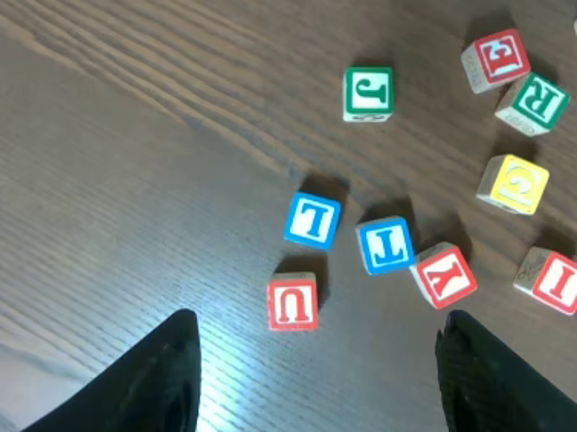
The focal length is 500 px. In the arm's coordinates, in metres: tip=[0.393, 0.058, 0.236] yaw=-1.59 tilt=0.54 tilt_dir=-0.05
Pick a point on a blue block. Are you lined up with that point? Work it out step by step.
Blue block: at (316, 211)
Going straight down, the gripper lands at: (304, 244)
Offset right in the picture ≈ 0.008 m
Offset up in the picture ≈ 0.023 m
Picture right, in the arm's axes = (cos(yaw), sin(yaw)) = (cos(-1.59), sin(-1.59)) = (-0.019, -1.000)
Picture up, in the arm's axes = (-sin(yaw), cos(yaw)) = (1.000, -0.019)
Move = offset right × picture right + offset up × picture up = 0.008 × (-0.019, -1.000) + 0.023 × (1.000, -0.019) = (0.023, -0.008) m
New position = tip + move = (0.393, 0.058) + (0.023, -0.008) = (0.416, 0.050) m
Distance to move = √(0.023² + (-0.008)²) = 0.024 m
Lined up (within 0.02 m)? 0.024 ≥ 0.02, so no
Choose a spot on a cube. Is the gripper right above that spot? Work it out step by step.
Cube: at (513, 180)
Going straight down, the gripper lands at: (304, 244)
Offset right in the picture ≈ 0.131 m
Offset up in the picture ≈ 0.044 m
Picture right, in the arm's axes = (cos(yaw), sin(yaw)) = (cos(-1.59), sin(-1.59)) = (-0.019, -1.000)
Picture up, in the arm's axes = (-sin(yaw), cos(yaw)) = (1.000, -0.019)
Move = offset right × picture right + offset up × picture up = 0.131 × (-0.019, -1.000) + 0.044 × (1.000, -0.019) = (0.042, -0.132) m
New position = tip + move = (0.393, 0.058) + (0.042, -0.132) = (0.435, -0.074) m
Distance to move = √(0.042² + (-0.132)²) = 0.139 m
Lined up (within 0.02 m)? 0.139 ≥ 0.02, so no
